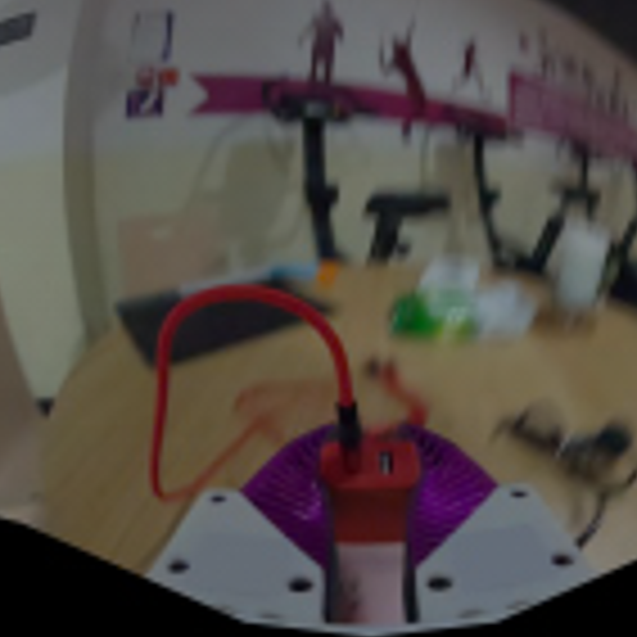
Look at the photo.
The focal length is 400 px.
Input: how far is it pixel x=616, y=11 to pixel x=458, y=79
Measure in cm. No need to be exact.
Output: My estimate is 225 cm.
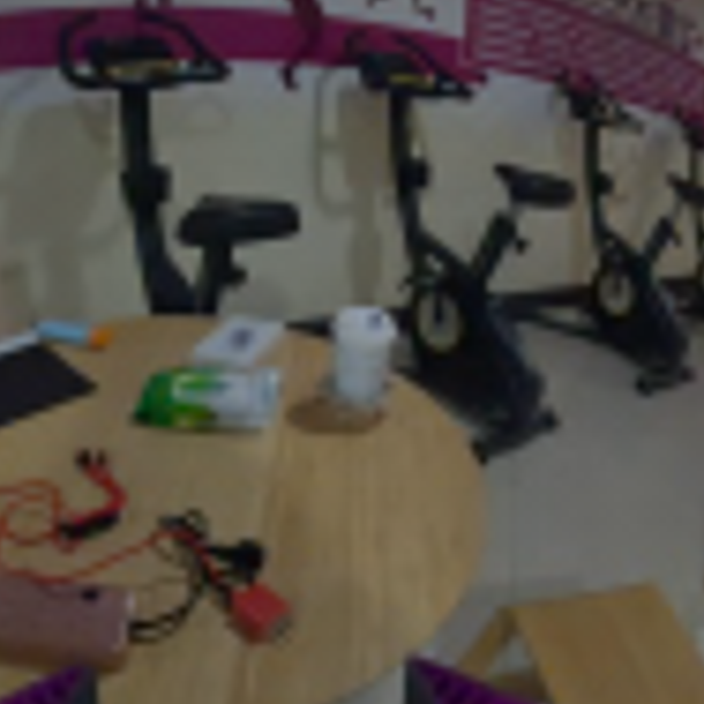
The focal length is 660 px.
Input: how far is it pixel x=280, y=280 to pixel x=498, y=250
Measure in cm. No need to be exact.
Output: My estimate is 102 cm.
